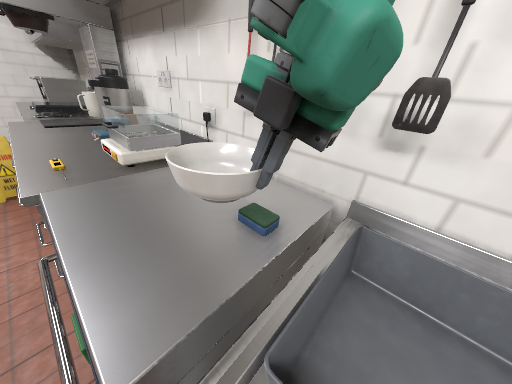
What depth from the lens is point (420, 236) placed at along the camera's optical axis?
0.504 meters

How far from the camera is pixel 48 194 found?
0.543m

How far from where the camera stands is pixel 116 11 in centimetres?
125.4

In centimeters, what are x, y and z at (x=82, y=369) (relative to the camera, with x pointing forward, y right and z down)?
(91.0, -81.4, 83.3)

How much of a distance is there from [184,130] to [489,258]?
1265 millimetres

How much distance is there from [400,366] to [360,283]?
0.136m

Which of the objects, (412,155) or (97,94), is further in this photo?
(97,94)

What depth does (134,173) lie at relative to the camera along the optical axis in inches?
29.97

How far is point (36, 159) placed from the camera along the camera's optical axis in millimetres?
793

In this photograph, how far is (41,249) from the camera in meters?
1.494

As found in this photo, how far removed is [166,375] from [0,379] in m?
1.300

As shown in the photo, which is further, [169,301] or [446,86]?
[446,86]

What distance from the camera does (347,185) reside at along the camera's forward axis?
1.974ft

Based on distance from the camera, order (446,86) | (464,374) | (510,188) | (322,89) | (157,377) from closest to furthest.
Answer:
(322,89)
(157,377)
(464,374)
(446,86)
(510,188)

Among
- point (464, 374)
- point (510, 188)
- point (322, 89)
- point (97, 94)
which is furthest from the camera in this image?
point (97, 94)

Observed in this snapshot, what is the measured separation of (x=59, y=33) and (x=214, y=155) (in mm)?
2188

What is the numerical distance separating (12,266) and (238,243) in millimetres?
1922

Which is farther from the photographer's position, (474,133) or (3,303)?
(3,303)

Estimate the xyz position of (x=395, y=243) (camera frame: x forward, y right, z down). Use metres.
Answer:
(0.364, 0.262, 0.097)

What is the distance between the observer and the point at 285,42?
0.368 feet

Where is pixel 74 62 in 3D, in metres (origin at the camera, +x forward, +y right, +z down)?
(2.229, -2.085, -1.488)

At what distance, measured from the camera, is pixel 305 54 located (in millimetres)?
118

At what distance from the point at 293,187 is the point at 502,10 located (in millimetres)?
576
